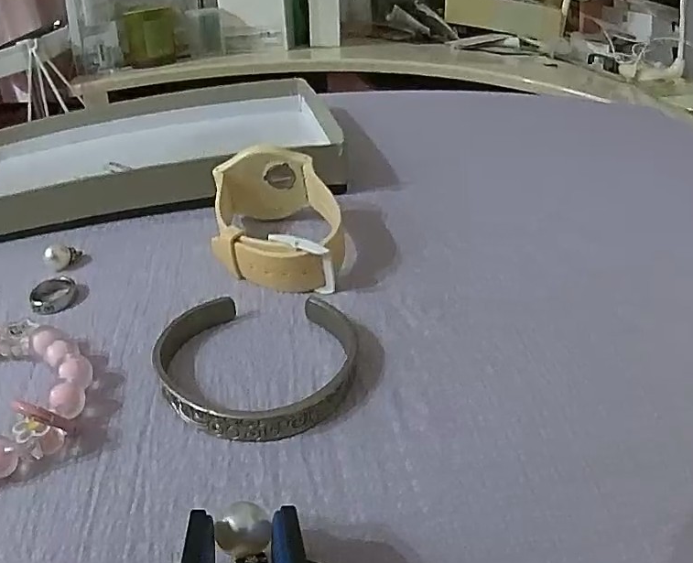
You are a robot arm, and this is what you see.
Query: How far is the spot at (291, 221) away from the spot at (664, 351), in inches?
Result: 7.1 in
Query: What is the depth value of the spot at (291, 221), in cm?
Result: 27.9 cm
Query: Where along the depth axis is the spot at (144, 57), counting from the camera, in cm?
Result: 78.6 cm
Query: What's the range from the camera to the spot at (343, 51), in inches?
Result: 33.5 in
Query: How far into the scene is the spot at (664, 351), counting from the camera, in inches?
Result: 7.9 in
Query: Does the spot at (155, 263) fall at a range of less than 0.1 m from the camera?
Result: No
